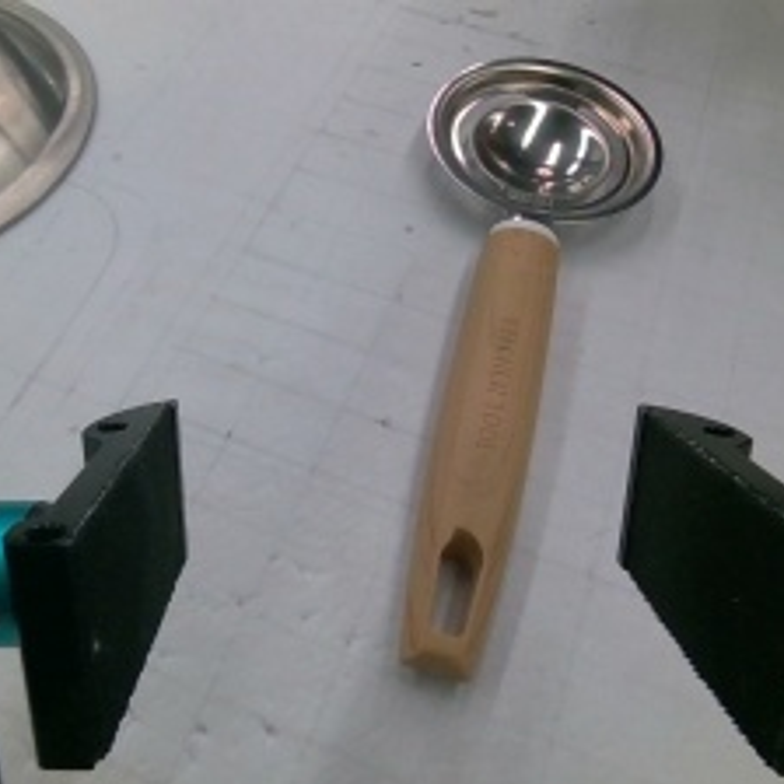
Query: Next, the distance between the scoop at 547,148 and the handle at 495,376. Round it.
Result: approx. 10 cm
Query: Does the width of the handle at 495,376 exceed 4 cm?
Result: no
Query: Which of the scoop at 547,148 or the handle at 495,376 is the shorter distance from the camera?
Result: the handle
